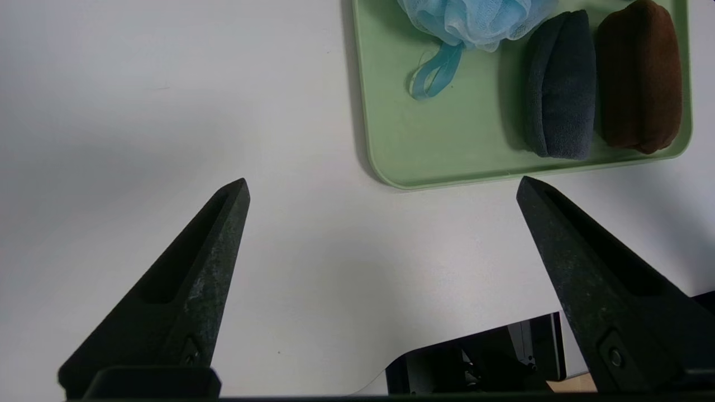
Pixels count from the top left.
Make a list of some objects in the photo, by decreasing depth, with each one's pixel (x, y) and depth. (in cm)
- green tray: [471, 131]; 32.5 cm
- brown cloth: [638, 64]; 32.4 cm
- dark gray cloth: [561, 85]; 29.7 cm

